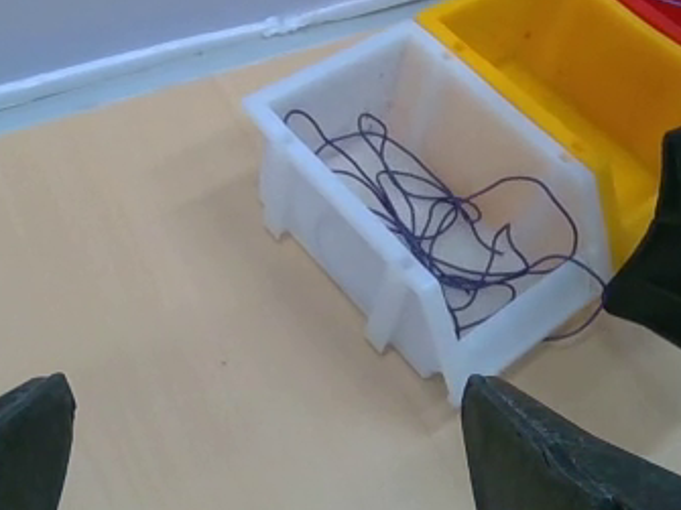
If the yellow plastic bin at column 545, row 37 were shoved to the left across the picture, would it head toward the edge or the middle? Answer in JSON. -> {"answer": "the middle"}
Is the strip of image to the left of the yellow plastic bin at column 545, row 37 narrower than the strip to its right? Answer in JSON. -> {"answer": "no"}
